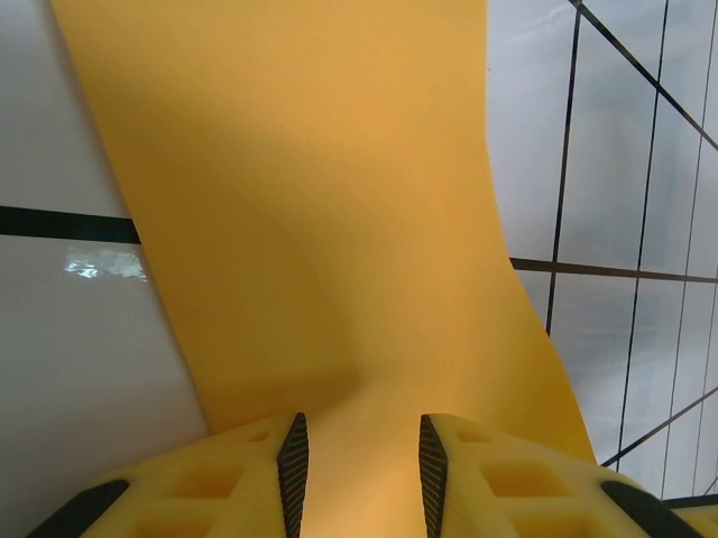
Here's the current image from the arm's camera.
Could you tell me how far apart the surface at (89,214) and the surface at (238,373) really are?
0.039 m
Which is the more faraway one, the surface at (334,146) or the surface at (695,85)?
the surface at (695,85)
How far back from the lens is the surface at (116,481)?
0.063 m
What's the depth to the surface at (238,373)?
0.086 m
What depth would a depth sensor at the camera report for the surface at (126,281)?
0.072 m
